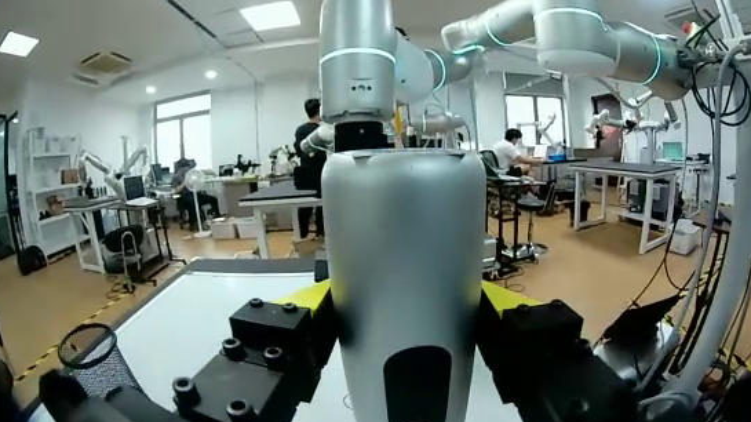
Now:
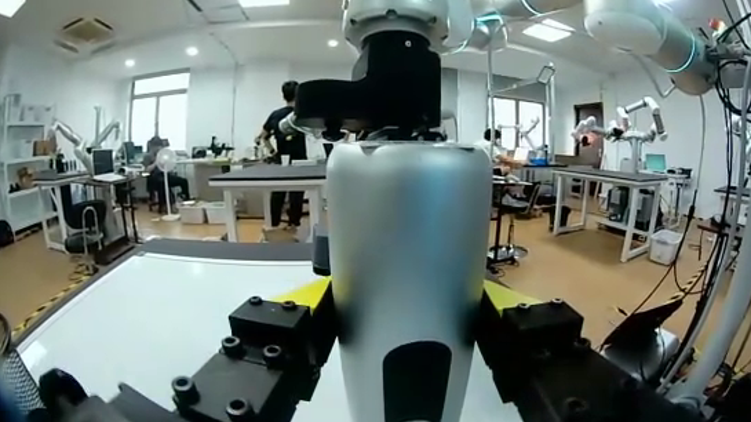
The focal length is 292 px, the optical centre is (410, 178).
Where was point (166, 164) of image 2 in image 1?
[194, 184]
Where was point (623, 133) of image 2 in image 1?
[637, 124]
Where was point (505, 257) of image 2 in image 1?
[525, 255]
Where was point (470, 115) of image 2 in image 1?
[490, 115]
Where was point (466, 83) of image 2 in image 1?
[482, 83]
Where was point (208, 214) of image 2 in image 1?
[239, 229]
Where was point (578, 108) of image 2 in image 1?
[595, 99]
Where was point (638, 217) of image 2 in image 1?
[656, 207]
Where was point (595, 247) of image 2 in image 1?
[615, 240]
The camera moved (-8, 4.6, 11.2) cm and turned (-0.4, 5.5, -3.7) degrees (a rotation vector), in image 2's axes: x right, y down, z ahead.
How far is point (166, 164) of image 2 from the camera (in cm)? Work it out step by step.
Match in image 1: (194, 184)
Lens distortion: too large to triangulate
Estimated depth ≈ 301.1 cm
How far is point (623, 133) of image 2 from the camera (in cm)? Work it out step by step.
Match in image 1: (637, 124)
Lens distortion: too large to triangulate
Estimated depth ≈ 252.1 cm
